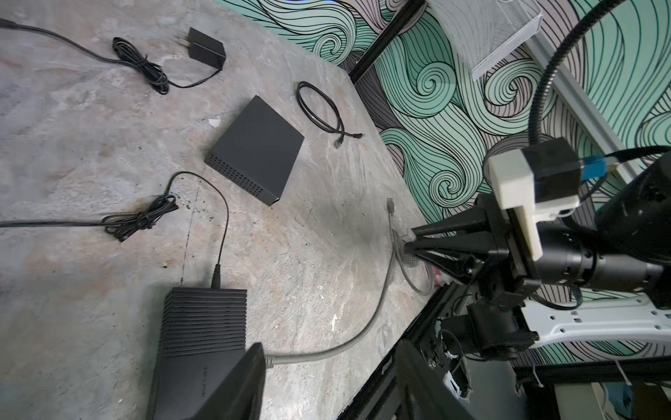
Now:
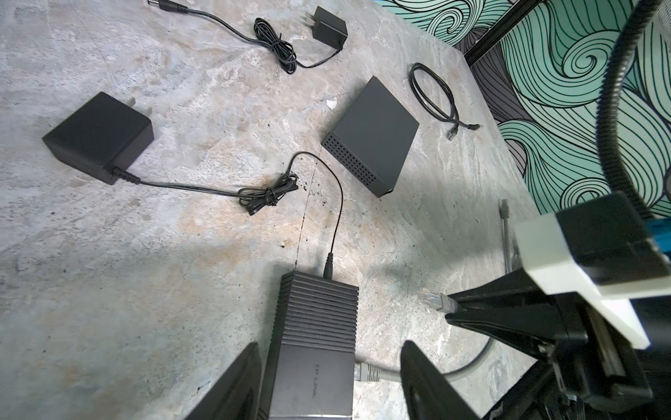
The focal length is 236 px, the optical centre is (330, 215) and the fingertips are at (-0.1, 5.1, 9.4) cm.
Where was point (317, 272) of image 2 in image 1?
[206, 285]
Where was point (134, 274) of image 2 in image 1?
out of view
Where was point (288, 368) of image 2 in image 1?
[173, 379]
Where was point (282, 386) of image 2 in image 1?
[167, 397]
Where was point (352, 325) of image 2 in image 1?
[241, 324]
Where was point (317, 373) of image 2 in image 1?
[205, 375]
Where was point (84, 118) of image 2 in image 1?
out of view
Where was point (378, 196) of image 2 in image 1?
[269, 205]
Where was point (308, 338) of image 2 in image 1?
[194, 346]
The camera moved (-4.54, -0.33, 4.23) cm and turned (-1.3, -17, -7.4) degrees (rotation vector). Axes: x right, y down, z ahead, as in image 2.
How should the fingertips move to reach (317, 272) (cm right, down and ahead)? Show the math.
Match in image 1: (206, 285)
Lens distortion: small
Corrected for the turn = (206, 285) rotated by (1.3, 17, 7.4) degrees = (279, 262)
Shift in x = 279 − 317 = -38 px
Pixels from centre = 279 − 330 = -51 px
Depth = (focal length × move right − pixels from centre × move ahead) / shift = (236 × (-4.54) − (-51) × 4.23) / (-38) = (-1071.44 − (-215.73)) / (-38) = -855.71 / (-38) = 22.5 cm
Right of the camera ≈ -1.3 cm
Down from the camera ≈ 5.1 cm
From the fingertips = (right, down, depth) − fingertips = (-1.3, 5.1, 22.5) − (-0.1, 5.1, 9.4) = (-1.2, 0.0, 13.1) cm
Is that point where the fingertips would close? no
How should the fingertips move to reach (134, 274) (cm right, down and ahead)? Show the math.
Match in image 1: out of view, so can't triangulate
Depth ≈ 16.1 cm
Right of the camera ≈ -13.4 cm
Down from the camera ≈ 3.7 cm
From the fingertips = (right, down, depth) − fingertips = (-13.4, 3.7, 16.1) − (-0.1, 5.1, 9.4) = (-13.3, -1.4, 6.7) cm
Is that point where the fingertips would close? no
